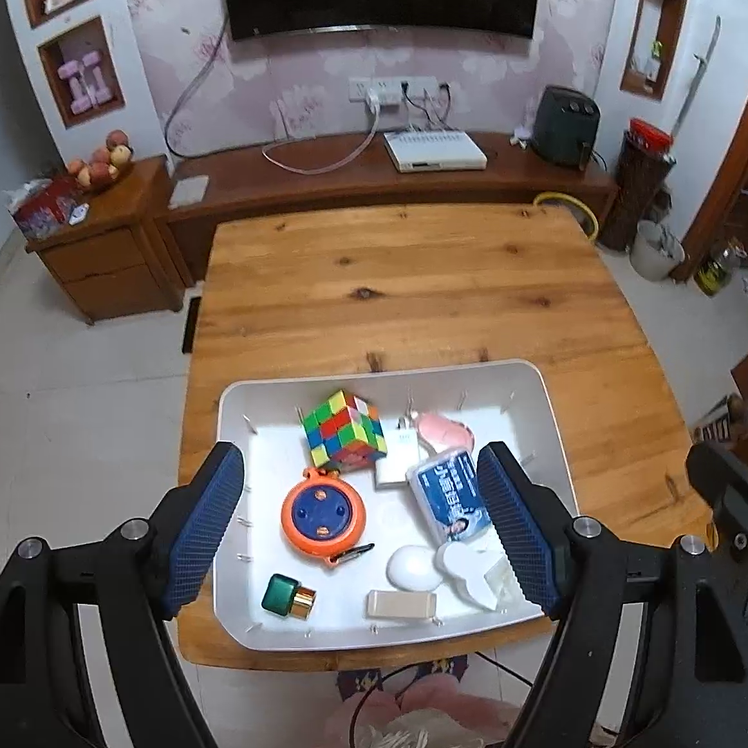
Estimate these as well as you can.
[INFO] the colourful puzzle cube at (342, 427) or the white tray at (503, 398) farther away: white tray
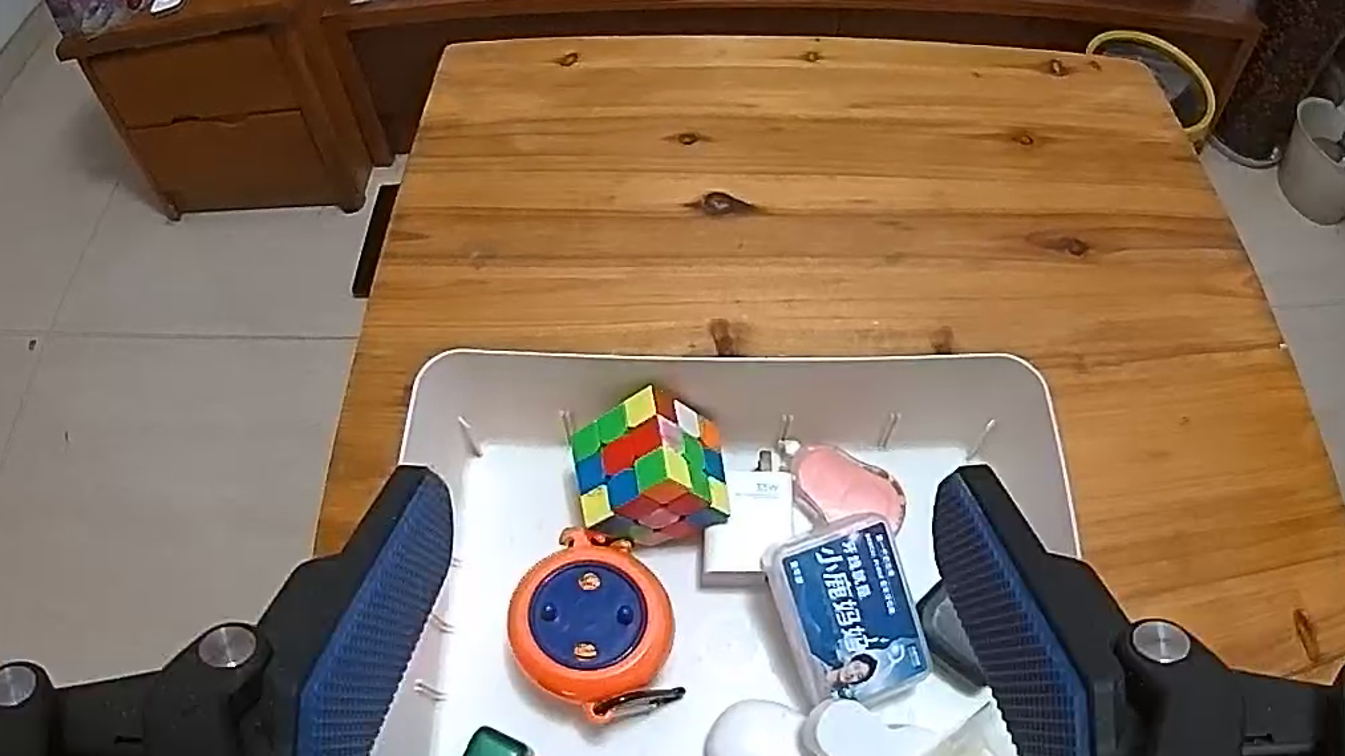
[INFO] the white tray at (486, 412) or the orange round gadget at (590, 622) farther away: white tray
